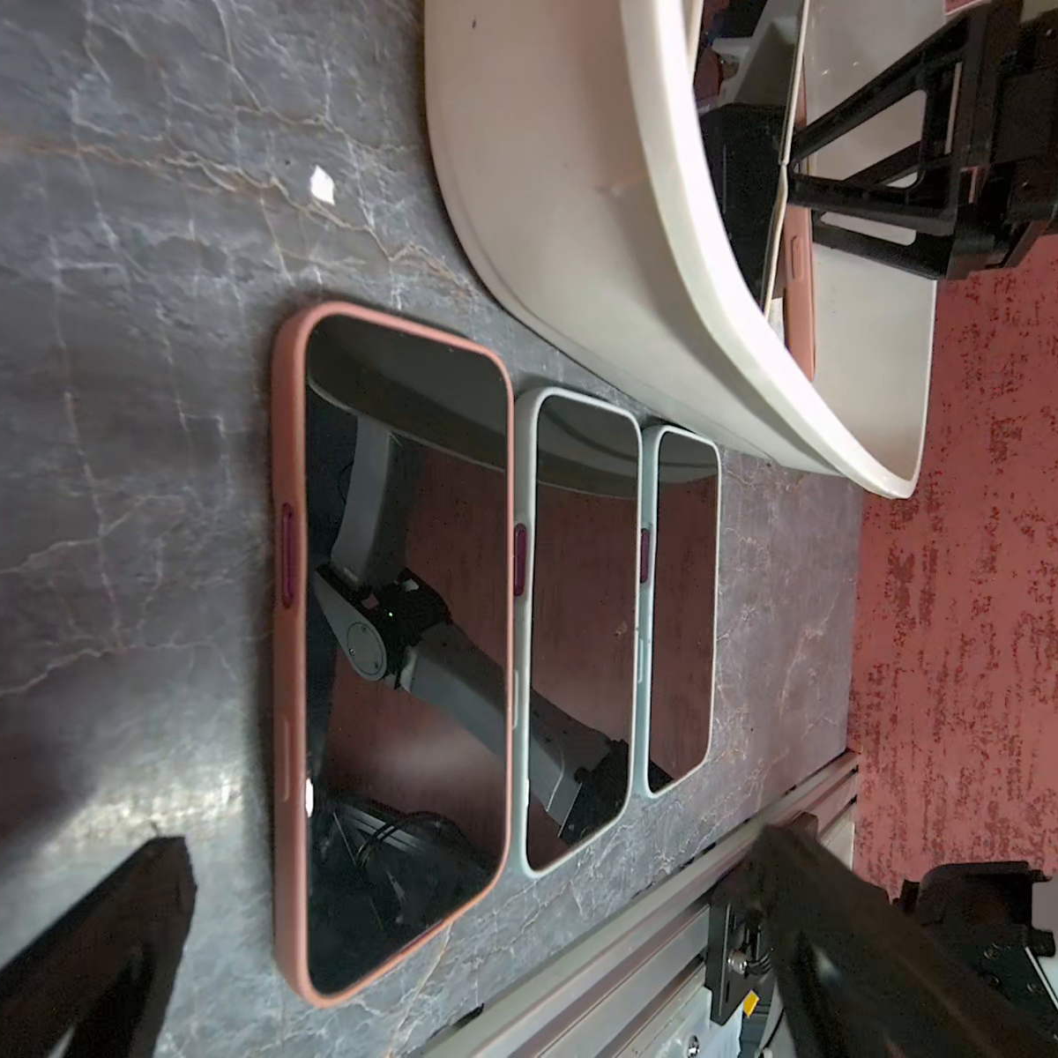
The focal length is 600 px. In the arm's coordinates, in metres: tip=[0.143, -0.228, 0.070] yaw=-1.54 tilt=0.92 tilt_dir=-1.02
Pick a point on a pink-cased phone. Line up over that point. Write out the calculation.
Pink-cased phone: at (291, 560)
Spot straight below the gripper: (302, 765)
Offset right in the picture: about -0.002 m
Offset up in the picture: about 0.042 m
Picture right, in the arm's axes = (cos(yaw), sin(yaw)) = (cos(-1.54), sin(-1.54)) = (0.031, -1.000)
Picture up, in the arm's axes = (-sin(yaw), cos(yaw)) = (1.000, 0.031)
Move = offset right * picture right + offset up * picture up = -0.002 * (0.031, -1.000) + 0.042 * (1.000, 0.031) = (0.042, 0.003) m
New position = tip + move = (0.143, -0.228) + (0.042, 0.003) = (0.185, -0.225) m
Distance to move = sqrt(0.042^2 + 0.003^2) = 0.042 m
Lined up to begin with (within 0.02 m)? 0.042 >= 0.02, so no
